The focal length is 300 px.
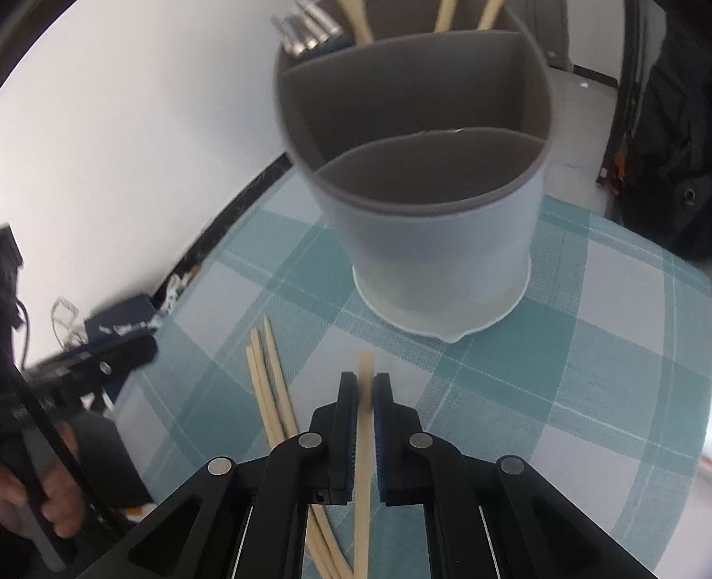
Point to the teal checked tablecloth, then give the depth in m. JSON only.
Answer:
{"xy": [597, 356], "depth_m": 0.129}

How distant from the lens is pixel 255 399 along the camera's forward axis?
0.178 m

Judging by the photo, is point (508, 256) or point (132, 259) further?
point (132, 259)

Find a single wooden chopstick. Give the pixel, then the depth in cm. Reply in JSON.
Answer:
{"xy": [364, 451], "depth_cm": 12.1}

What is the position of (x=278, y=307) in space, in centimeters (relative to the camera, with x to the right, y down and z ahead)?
(-5.7, 1.3, 21.3)

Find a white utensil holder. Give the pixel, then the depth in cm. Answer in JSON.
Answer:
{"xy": [435, 241], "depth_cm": 9.5}

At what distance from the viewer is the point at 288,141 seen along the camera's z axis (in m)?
0.098

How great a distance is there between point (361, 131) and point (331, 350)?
0.128 meters

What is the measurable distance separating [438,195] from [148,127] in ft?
3.200

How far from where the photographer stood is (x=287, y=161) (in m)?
1.102

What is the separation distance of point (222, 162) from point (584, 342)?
3.595 ft

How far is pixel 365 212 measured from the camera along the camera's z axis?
0.092 m

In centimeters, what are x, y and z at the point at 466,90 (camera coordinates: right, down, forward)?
(4.7, -8.7, 10.0)

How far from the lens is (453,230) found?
3.53 inches

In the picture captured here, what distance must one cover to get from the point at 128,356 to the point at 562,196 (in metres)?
0.985

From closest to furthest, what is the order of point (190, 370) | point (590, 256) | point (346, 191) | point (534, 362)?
1. point (346, 191)
2. point (534, 362)
3. point (590, 256)
4. point (190, 370)

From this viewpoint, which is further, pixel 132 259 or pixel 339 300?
pixel 132 259

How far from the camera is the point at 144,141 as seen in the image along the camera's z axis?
2.126 feet

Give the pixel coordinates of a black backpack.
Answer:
[684, 116]

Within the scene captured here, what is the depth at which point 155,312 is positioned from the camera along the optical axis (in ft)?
2.391

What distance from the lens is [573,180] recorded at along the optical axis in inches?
28.03
